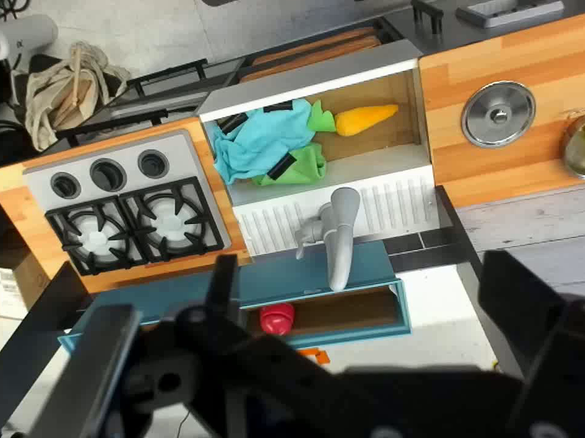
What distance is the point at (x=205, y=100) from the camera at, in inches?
30.2 in
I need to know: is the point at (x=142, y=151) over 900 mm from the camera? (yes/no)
No
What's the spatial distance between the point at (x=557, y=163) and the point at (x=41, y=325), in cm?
87.0 cm
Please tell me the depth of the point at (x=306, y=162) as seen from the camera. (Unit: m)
0.718 m
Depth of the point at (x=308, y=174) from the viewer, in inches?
28.6 in
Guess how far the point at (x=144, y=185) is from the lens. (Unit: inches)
28.5 in
